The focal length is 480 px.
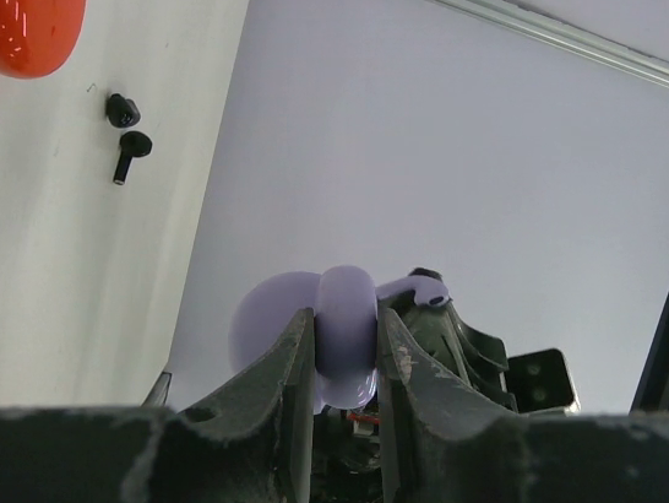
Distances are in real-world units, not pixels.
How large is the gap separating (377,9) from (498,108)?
264 mm

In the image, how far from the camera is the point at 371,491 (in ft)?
1.16

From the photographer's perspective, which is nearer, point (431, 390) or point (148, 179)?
point (431, 390)

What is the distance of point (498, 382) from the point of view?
29.2 cm

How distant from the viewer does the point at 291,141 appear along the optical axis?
786 mm

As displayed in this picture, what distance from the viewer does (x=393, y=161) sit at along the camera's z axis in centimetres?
81.4

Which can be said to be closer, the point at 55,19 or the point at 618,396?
the point at 55,19

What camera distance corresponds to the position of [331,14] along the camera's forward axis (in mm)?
768

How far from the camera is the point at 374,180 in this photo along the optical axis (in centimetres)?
81.4

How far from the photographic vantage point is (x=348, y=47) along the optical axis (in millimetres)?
778

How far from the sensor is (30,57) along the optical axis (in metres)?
0.13

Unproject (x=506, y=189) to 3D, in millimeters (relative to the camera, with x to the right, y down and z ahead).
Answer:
(311, -112, 851)

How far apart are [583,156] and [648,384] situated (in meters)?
1.80

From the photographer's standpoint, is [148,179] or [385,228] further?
[385,228]

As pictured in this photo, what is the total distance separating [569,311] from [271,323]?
89.1 centimetres

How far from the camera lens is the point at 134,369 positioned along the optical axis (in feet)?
1.62

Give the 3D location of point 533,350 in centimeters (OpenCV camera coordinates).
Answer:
(38.7, 19.2, 91.1)

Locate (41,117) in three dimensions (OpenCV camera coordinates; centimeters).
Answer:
(-10.8, -4.9, 17.9)

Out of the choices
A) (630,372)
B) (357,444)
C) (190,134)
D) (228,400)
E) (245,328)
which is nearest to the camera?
(228,400)

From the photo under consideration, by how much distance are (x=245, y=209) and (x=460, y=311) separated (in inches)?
16.79

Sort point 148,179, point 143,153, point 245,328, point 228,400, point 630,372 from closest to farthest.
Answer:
point 228,400 < point 245,328 < point 143,153 < point 148,179 < point 630,372

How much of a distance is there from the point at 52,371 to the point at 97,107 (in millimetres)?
137

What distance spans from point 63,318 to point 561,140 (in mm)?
850
